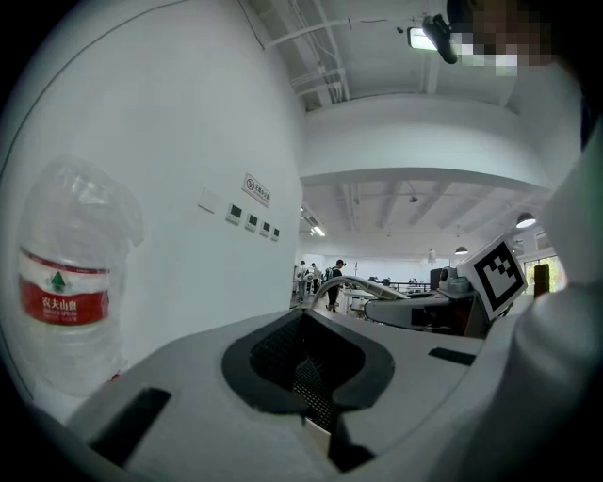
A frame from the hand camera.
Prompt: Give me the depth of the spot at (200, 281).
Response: about 50.5 cm

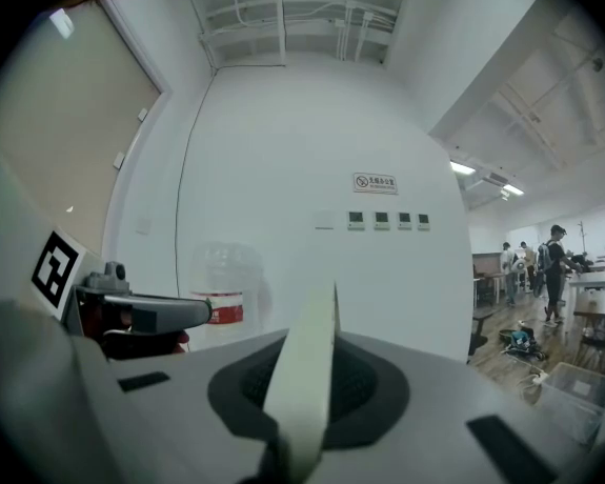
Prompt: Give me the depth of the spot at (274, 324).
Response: about 64.8 cm

